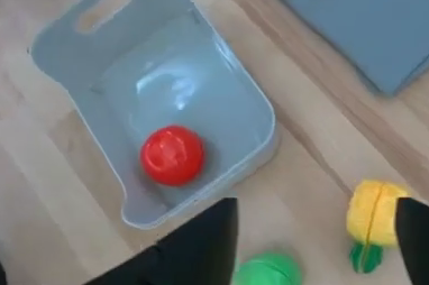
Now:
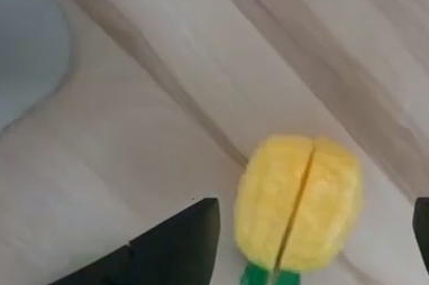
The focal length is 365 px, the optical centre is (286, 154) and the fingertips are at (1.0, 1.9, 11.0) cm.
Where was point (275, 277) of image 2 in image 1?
[367, 249]
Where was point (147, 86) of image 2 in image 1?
[309, 160]
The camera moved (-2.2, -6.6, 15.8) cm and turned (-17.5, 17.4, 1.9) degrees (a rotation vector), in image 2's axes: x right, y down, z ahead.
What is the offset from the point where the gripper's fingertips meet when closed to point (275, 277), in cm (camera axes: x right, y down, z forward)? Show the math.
Same point in image 1: (367, 249)
Lens distortion: small
With the camera's turn undone = (367, 249) rotated by (17.5, -17.4, -1.9) degrees = (254, 133)
Disparity in y = 133 - 277 = -144 px
Pixels from centre = 133 - 154 = -21 px
Depth = (focal length * move down - pixels from centre * move ahead) / disparity = (365 * (-6.6) - (-21) * 15.8) / (-144) = (-2409 - (-331.8)) / (-144) = -2077.2 / (-144) = 14.4 cm
Right of the camera = (x - centre x) * depth / focal length = (275 - 286) * 14.4 / 365 = -0.4 cm
Down from the camera = (y - centre y) * depth / focal length = (277 - 154) * 14.4 / 365 = 4.9 cm
Offset = (right, down, depth) - fingertips = (-0.4, 4.9, 14.4) - (1.0, 1.9, 11.0) = (-1.4, 3.0, 3.4) cm
Between the fingers? no
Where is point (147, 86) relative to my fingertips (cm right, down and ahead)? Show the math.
Same point in image 1: (309, 160)
Lens distortion: small
With the camera's turn undone = (309, 160) rotated by (17.5, -17.4, -1.9) degrees = (192, 44)
Disparity in x = 192 - 147 = 45 px
Pixels from centre = 192 - 286 = -94 px
Depth = (focal length * move right - pixels from centre * move ahead) / disparity = (365 * (-2.2) - (-94) * 15.8) / 45 = (-803 - (-1485.2)) / 45 = 682.2 / 45 = 15.2 cm
Right of the camera = (x - centre x) * depth / focal length = (147 - 286) * 15.2 / 365 = -5.8 cm
Down from the camera = (y - centre y) * depth / focal length = (86 - 154) * 15.2 / 365 = -2.8 cm
Offset = (right, down, depth) - fingertips = (-5.8, -2.8, 15.2) - (1.0, 1.9, 11.0) = (-6.8, -4.7, 4.2) cm
Between the fingers? no
